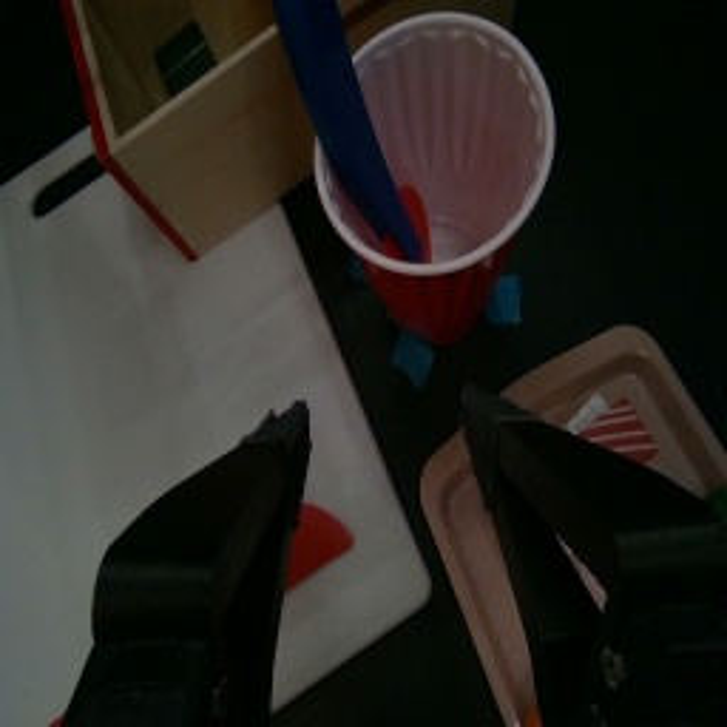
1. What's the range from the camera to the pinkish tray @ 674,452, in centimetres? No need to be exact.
It's about 24 cm away.
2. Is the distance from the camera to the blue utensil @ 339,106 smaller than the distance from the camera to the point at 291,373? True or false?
True
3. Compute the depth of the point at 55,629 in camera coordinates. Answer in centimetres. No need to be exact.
The camera is 28 cm from the point at 55,629.
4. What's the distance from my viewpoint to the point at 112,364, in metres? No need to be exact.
It's 0.31 m away.
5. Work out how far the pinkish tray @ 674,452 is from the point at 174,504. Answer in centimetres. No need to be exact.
Around 25 cm, point to point.
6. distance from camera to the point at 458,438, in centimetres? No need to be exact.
Depth: 25 cm.
